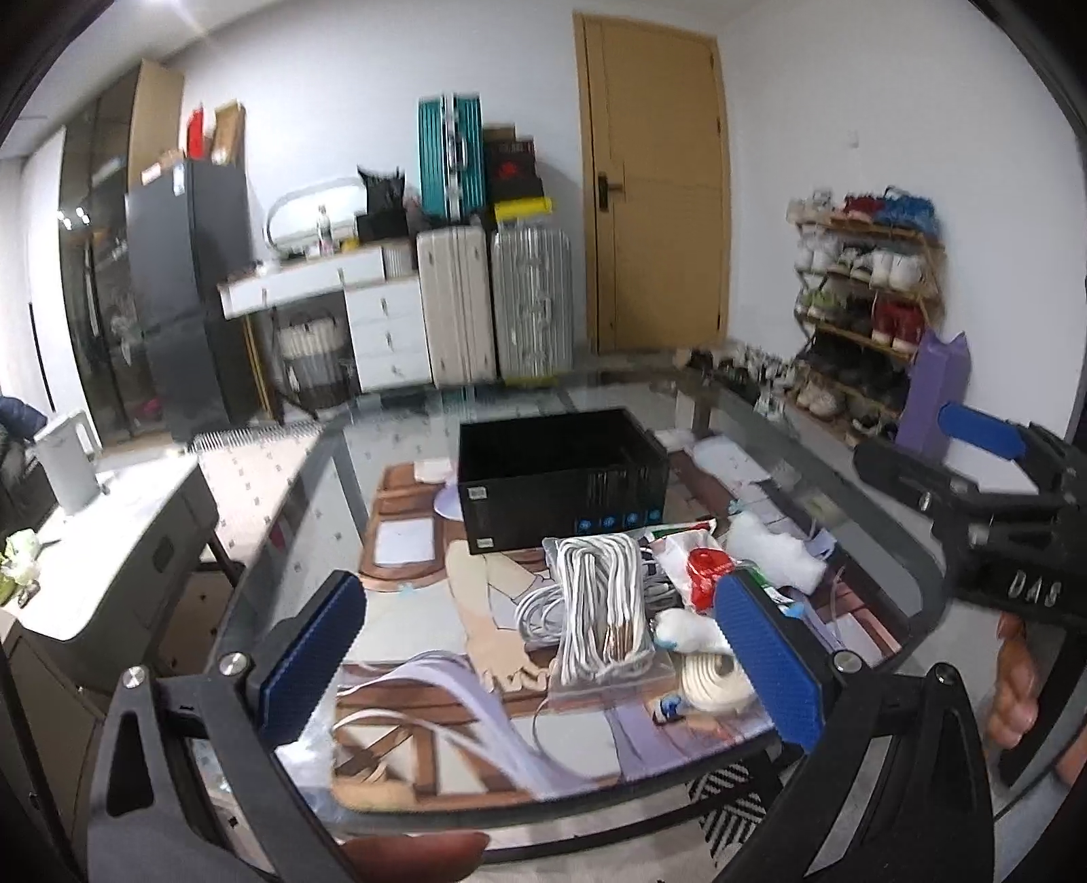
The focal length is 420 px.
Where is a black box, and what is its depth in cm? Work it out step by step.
Location: (534, 479)
Opposite edges: (459, 490), (668, 468)
Size in pixels = √((668 − 459)² + (490 − 468)²) = 210 px
True size ≈ 17.1 cm
Distance = focal length × true size / size in pixels = 420 × 17.1 / 210 = 34.2 cm
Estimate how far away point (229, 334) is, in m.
1.602
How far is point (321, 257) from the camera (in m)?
1.483
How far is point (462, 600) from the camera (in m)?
0.303
